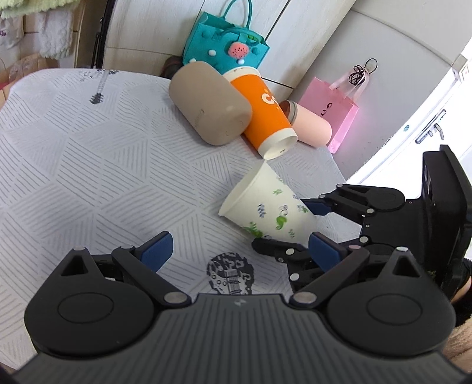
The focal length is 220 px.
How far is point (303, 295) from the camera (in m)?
0.06
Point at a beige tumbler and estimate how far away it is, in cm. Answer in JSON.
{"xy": [215, 108], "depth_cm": 24.0}
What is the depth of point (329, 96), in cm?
92.9
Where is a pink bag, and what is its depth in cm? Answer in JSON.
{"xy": [323, 99], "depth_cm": 95.1}
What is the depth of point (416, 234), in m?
0.13
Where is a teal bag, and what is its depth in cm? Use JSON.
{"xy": [227, 45], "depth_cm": 68.6}
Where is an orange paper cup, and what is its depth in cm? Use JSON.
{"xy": [269, 131], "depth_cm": 28.4}
